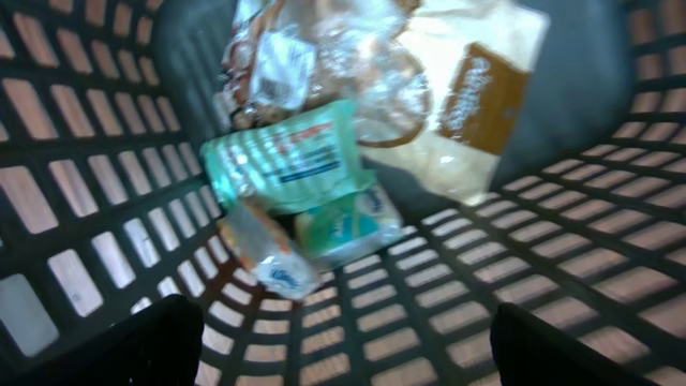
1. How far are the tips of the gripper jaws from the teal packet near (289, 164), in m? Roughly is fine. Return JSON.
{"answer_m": 0.18}
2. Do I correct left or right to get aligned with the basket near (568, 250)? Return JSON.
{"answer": "right"}
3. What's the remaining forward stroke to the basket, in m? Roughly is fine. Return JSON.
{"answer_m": 0.09}
